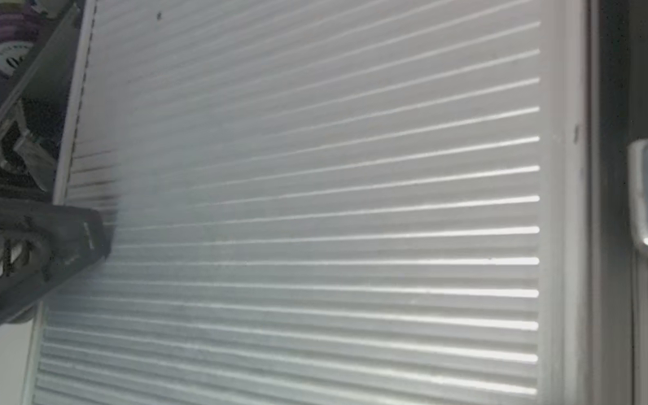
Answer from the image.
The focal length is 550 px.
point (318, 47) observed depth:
12.5 centimeters
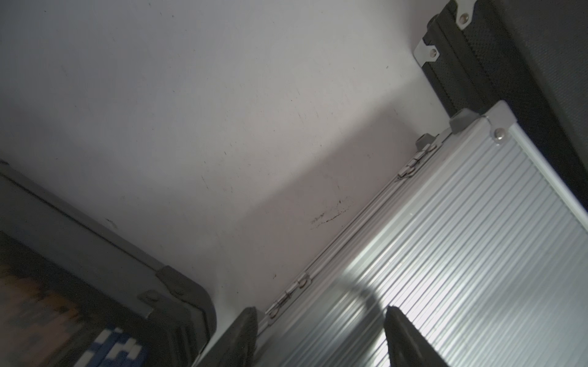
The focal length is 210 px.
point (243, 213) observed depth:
14.9 centimeters
